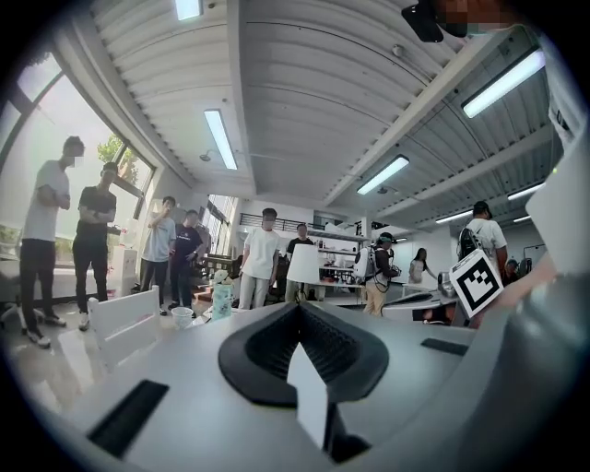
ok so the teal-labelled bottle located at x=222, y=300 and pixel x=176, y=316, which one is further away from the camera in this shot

pixel x=176, y=316

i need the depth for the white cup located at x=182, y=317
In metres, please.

1.251m

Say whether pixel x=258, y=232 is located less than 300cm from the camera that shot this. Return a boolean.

true

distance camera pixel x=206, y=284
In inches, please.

120.7in

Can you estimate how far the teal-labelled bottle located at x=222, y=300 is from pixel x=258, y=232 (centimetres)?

139.5cm

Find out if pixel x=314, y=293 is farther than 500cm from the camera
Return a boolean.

false

